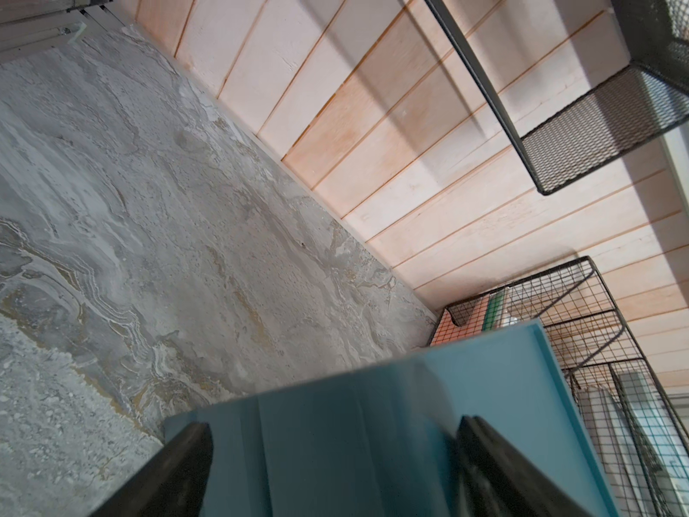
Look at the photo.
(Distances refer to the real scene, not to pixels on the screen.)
Query: Calculate the distance from the spot at pixel (271, 168) to the spot at pixel (74, 393).
Result: That's roughly 311 mm.
Query: Depth estimate for the spot at pixel (272, 378), please.
Result: Around 292 mm.
Query: How far off is the spot at pixel (359, 336) from whoever took this picture?
Result: It's 399 mm away.
Query: Work out how far the spot at pixel (271, 168) is from the camera's viewpoint.
Result: Its depth is about 409 mm.
